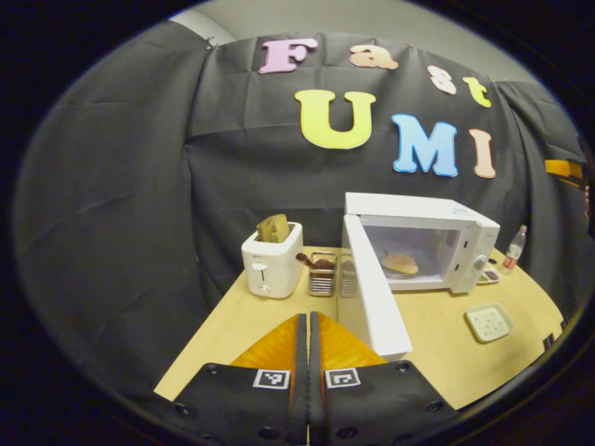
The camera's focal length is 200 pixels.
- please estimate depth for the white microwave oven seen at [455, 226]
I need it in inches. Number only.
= 15.3
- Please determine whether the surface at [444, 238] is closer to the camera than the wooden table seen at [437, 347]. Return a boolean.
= False
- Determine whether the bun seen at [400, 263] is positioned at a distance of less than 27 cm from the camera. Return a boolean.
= False
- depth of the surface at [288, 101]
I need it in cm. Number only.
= 70.4
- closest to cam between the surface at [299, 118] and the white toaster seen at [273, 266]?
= white toaster seen at [273, 266]
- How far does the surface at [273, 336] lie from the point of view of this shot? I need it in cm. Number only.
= 10.4
